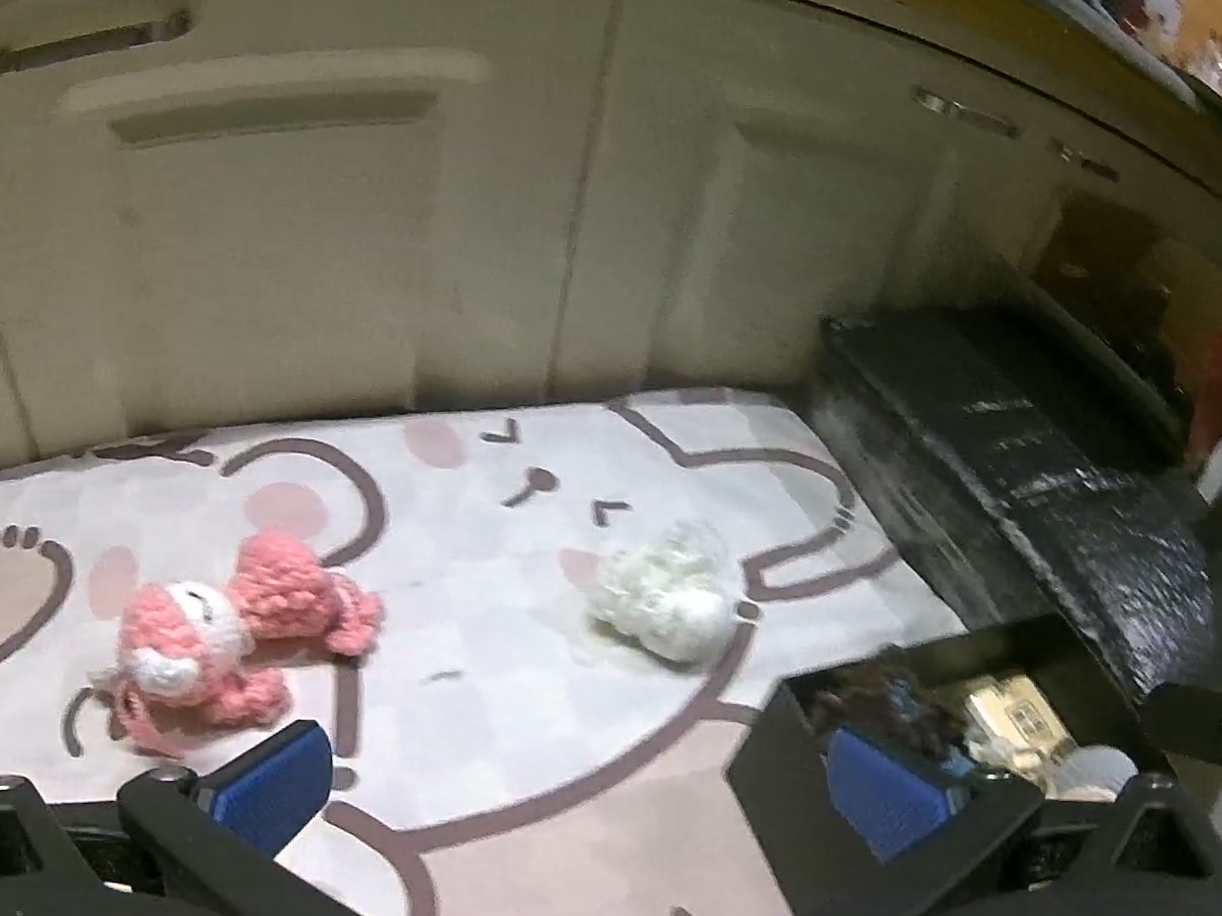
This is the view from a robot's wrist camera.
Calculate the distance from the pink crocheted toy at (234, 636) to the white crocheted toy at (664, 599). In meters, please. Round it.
0.20m or so.
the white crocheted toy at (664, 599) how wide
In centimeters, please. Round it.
Probably around 7cm.
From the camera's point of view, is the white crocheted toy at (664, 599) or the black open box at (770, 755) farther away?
It's the white crocheted toy.
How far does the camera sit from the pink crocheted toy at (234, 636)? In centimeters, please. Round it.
The depth is 30cm.
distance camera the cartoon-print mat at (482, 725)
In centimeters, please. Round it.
It's roughly 33cm from the lens.
